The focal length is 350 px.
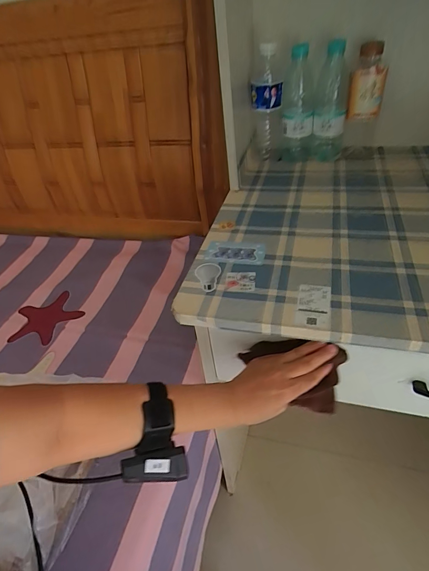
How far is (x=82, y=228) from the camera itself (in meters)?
1.05

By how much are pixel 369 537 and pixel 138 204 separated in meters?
1.02

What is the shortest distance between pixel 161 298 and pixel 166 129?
0.39m

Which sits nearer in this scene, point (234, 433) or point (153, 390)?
point (153, 390)

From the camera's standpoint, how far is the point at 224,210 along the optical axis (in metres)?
0.63

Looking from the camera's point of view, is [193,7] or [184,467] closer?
[184,467]

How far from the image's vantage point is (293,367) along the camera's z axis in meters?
0.41

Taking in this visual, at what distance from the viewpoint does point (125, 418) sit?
1.200 feet

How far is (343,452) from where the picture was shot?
963 mm

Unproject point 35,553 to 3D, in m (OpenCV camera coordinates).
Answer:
(-0.224, 0.335, 0.431)

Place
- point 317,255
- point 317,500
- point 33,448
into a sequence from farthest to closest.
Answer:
1. point 317,500
2. point 317,255
3. point 33,448

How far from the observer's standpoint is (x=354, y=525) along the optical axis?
85.4 centimetres

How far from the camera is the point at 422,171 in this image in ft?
2.14

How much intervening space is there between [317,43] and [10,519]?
921 mm

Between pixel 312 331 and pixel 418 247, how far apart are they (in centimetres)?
22.1

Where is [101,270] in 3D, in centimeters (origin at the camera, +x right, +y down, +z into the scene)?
(-30.5, -4.1, 93.4)

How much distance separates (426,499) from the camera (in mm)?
864

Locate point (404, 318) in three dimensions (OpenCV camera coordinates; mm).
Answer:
(212, 37, 386)

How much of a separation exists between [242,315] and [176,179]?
0.56 metres

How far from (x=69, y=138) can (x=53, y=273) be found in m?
0.35

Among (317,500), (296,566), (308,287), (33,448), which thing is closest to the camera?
(33,448)

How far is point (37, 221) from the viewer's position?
106.3 cm

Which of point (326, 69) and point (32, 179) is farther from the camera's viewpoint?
point (32, 179)
